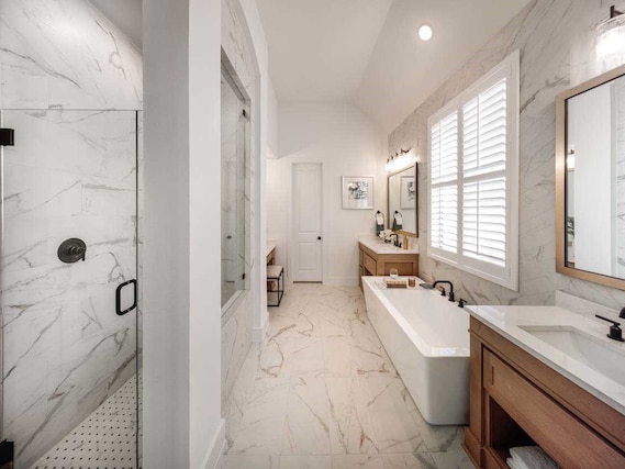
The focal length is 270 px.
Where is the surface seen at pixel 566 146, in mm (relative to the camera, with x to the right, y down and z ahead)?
(1365, -471, 1408)

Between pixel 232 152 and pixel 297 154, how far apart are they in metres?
2.93

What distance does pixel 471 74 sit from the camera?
2.30 metres

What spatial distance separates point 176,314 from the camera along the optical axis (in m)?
1.11

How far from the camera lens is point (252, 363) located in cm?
241

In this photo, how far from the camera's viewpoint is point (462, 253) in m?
2.47

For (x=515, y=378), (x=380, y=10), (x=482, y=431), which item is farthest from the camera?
(x=380, y=10)

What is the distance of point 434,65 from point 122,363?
12.0 ft

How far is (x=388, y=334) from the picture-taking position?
2393mm

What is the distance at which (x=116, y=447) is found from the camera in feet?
4.92

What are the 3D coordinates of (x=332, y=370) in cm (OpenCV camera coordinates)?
(17, 113, 227)

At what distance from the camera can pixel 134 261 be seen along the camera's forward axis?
175 centimetres

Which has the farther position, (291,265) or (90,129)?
(291,265)

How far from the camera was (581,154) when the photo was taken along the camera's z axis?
4.34 feet

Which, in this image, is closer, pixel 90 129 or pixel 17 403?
pixel 17 403

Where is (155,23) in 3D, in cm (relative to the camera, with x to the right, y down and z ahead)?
(-60, -81, 109)

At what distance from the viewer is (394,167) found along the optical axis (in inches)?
175

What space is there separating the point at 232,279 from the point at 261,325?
0.86 metres

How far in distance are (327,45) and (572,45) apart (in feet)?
8.63

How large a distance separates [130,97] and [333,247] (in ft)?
12.0

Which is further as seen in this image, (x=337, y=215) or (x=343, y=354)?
(x=337, y=215)

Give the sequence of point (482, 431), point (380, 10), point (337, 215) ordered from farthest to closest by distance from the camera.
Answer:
point (337, 215) > point (380, 10) > point (482, 431)

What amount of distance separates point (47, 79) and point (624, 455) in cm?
282
